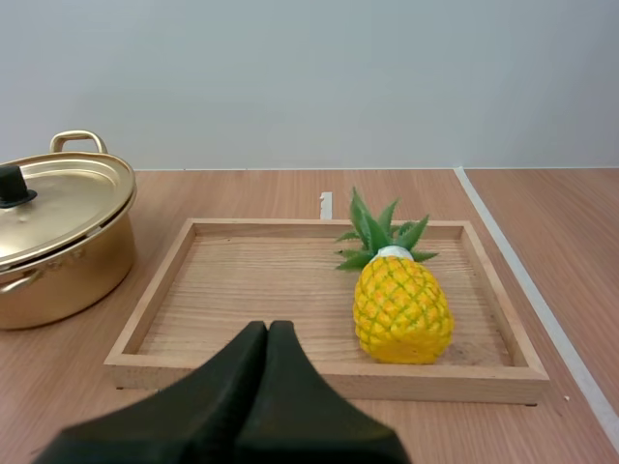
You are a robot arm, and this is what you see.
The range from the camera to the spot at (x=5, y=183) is 269 millimeters.
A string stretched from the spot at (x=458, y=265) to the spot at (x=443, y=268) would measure 14 millimeters.
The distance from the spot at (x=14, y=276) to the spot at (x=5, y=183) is 78 millimeters.
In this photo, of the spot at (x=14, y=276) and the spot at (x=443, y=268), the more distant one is the spot at (x=443, y=268).
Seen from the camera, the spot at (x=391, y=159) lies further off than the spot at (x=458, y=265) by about 155 millimeters.
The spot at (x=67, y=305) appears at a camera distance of 277 millimeters.
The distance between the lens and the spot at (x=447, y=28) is 369 millimeters.
